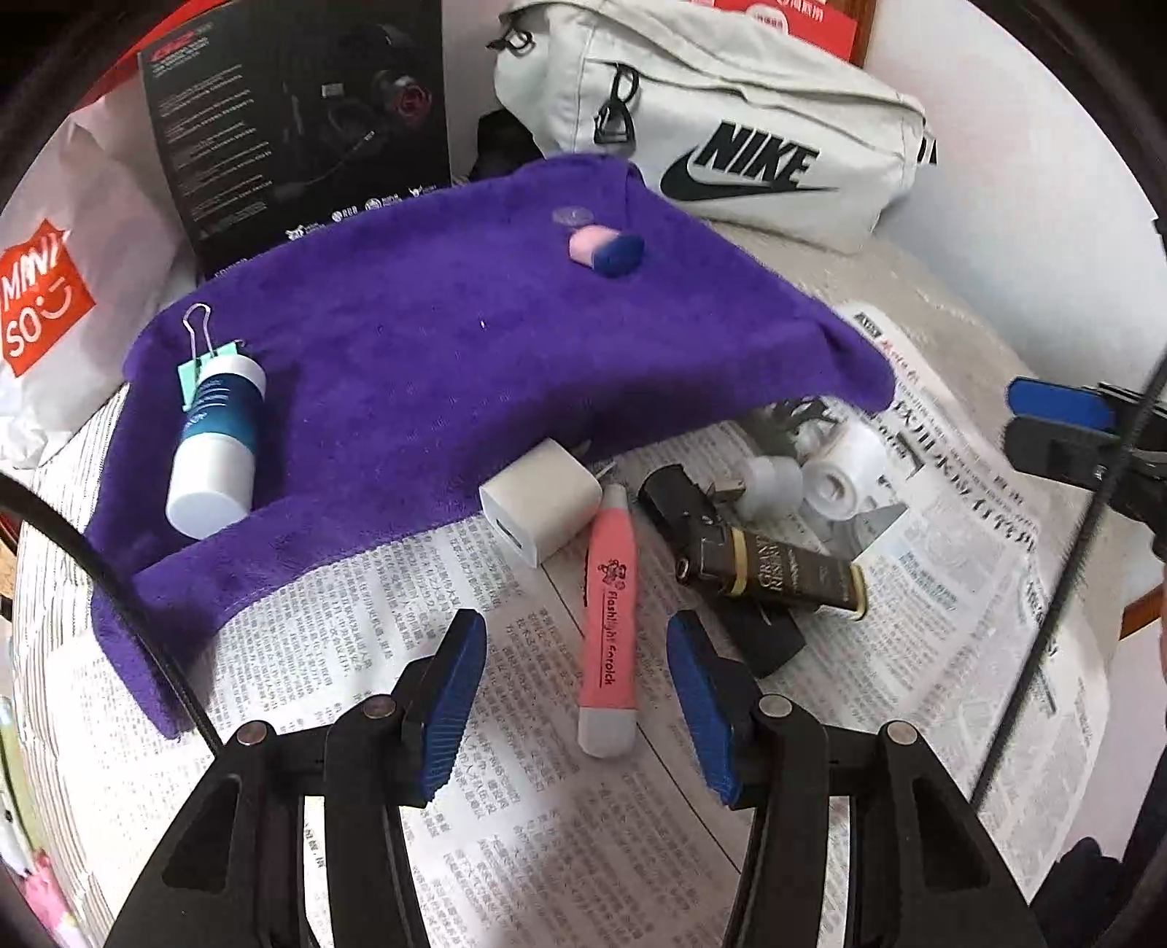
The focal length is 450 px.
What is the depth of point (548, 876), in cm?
9.7
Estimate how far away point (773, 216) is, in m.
0.274
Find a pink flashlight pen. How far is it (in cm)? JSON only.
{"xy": [610, 620], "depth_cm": 12.7}
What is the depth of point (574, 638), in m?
0.136
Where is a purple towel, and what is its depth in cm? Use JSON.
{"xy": [453, 351], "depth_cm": 19.0}
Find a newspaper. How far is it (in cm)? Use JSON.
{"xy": [409, 584], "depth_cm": 14.1}
